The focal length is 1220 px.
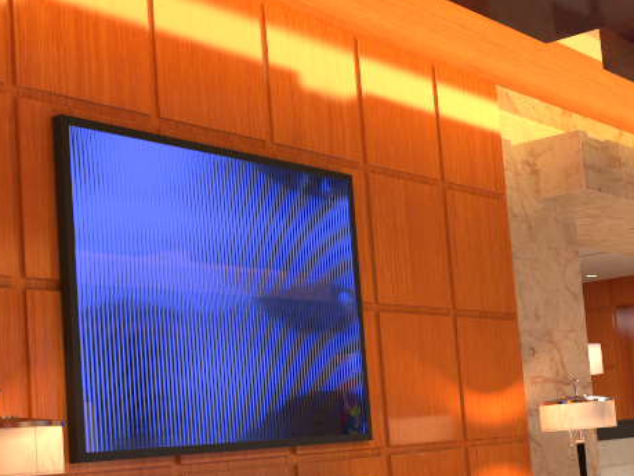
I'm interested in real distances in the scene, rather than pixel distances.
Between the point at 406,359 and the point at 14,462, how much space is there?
3.44 metres

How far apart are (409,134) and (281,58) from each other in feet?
3.84

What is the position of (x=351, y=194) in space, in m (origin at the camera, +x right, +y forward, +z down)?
(0.19, 6.72, -0.24)

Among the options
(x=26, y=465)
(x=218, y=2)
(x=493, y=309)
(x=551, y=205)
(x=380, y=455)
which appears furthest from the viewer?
(x=551, y=205)

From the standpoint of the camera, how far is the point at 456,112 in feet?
25.7

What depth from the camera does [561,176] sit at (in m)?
8.55

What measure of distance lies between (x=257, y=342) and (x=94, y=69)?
1490mm

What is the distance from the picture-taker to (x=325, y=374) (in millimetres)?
6301

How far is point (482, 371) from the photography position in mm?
7595

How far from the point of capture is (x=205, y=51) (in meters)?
6.08

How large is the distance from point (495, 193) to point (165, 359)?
3337 millimetres

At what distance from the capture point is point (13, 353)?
4.90 meters

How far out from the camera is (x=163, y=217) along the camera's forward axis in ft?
18.4

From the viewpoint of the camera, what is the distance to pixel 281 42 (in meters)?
6.56

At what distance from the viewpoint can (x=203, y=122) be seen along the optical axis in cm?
598

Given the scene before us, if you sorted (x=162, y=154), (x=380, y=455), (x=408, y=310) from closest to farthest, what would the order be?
(x=162, y=154) < (x=380, y=455) < (x=408, y=310)

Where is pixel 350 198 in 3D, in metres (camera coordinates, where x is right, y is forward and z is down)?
(0.18, 6.71, -0.21)

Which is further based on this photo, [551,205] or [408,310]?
[551,205]

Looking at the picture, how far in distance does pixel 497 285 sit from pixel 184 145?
2.89 m

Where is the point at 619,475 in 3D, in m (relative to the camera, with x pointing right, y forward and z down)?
(3.13, 12.44, 2.45)

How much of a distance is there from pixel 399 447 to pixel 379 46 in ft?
7.71

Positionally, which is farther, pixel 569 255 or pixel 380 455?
pixel 569 255
